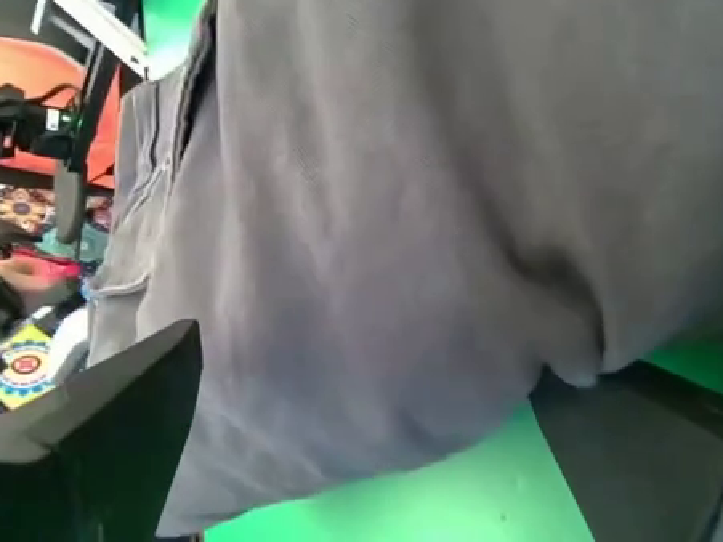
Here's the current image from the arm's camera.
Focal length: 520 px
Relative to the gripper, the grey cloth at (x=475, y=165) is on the right.
